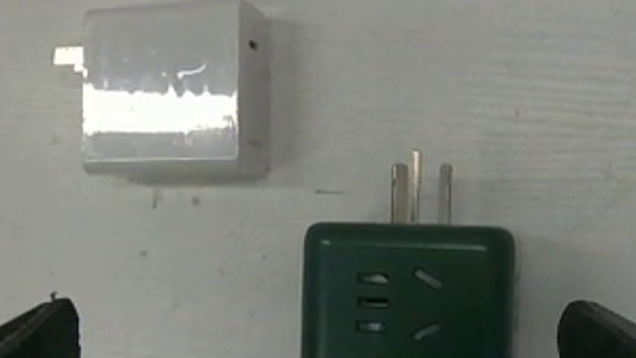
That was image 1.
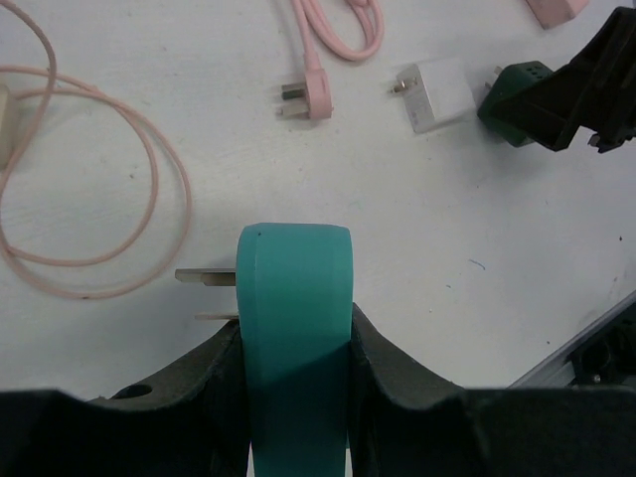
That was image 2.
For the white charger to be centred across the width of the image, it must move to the left.
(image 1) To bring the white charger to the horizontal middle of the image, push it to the right.
